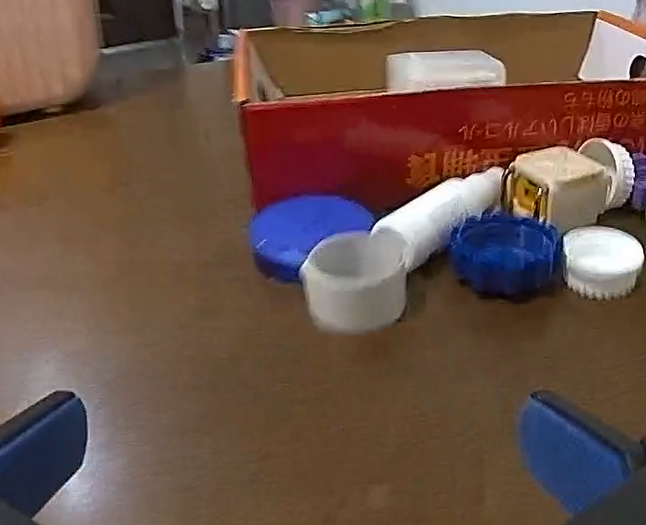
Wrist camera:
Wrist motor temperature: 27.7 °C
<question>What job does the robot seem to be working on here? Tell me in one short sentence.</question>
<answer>It seems to be picking up small items from the table, perhaps to put them in a box.</answer>
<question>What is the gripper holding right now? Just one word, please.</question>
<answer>Nothing.</answer>
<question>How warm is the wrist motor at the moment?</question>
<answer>The wrist motor is at 27.7 °C.</answer>
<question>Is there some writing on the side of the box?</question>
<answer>Yes, there is Japanese writing on its side.</answer>
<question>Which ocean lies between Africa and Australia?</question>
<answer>The Indian Ocean</answer>
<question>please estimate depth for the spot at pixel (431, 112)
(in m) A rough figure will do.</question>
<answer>0.35</answer>
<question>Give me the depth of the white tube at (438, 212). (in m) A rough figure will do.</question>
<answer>0.32</answer>
